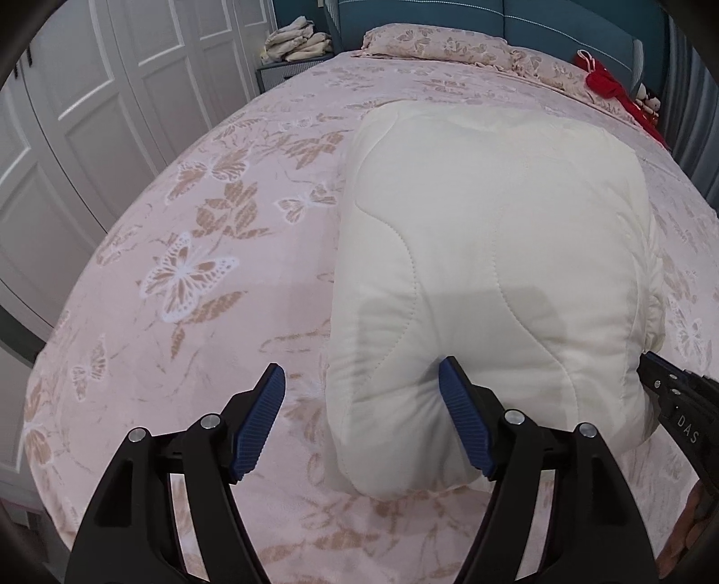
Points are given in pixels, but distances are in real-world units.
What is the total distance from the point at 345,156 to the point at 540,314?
31.7cm

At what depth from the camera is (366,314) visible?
0.121 metres

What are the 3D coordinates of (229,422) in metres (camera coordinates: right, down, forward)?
(-0.041, 0.041, 0.074)

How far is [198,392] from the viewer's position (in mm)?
171

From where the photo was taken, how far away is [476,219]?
4.75 inches

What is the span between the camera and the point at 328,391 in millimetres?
114

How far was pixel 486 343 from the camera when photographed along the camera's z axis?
0.109 meters

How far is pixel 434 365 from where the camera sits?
11.2 cm

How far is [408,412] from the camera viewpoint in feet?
0.345

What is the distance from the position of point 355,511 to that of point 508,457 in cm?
11.8

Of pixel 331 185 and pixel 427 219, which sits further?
pixel 331 185

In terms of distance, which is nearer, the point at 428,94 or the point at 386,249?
the point at 386,249

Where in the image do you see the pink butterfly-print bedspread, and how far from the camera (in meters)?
(215,287), 0.226 meters

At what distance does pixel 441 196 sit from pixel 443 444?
0.386 ft

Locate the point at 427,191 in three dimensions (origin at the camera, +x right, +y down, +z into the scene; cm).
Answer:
(3.5, -5.2, 13.4)

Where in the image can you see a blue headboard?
(494, 17)

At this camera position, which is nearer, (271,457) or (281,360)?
(271,457)

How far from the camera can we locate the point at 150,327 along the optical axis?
204mm

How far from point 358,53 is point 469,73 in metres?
0.535
